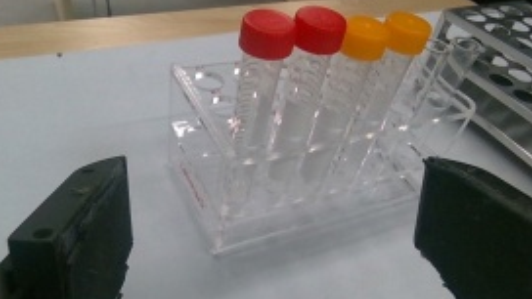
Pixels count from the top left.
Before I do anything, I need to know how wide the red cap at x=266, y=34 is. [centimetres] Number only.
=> 2
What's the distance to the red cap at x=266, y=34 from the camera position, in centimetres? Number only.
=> 15
